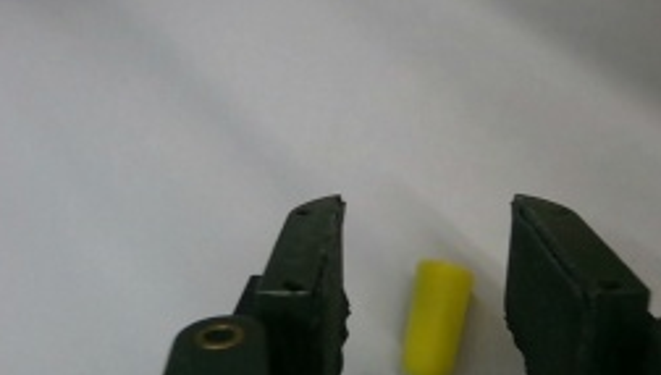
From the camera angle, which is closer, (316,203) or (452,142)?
(316,203)

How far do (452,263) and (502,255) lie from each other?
0.44 inches

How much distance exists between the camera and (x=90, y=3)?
0.20 m

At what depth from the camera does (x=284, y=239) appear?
86mm

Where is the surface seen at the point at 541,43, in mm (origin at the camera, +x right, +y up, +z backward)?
(58, 40, -154)

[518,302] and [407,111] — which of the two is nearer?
[518,302]

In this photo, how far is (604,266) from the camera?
72 millimetres

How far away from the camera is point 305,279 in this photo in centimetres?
7.4

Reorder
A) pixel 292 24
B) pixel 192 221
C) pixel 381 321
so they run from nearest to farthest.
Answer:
1. pixel 381 321
2. pixel 192 221
3. pixel 292 24

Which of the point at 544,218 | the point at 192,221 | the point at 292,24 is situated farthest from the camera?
the point at 292,24

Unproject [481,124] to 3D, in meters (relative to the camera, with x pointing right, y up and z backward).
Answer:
(0.039, 0.016, -0.144)

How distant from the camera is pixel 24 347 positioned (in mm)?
136

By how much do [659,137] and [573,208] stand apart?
3.0cm

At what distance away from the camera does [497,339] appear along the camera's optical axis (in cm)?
11.6

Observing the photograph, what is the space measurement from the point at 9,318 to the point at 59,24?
0.10 m

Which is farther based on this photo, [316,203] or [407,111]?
[407,111]

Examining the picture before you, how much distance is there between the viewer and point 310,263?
0.256ft

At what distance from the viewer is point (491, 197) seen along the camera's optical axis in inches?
5.21

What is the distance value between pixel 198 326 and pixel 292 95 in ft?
0.33

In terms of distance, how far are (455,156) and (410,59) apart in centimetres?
3.5

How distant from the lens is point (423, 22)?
0.17 m

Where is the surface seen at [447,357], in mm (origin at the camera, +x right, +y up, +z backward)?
(23, -34, -111)

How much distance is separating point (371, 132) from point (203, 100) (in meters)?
0.05
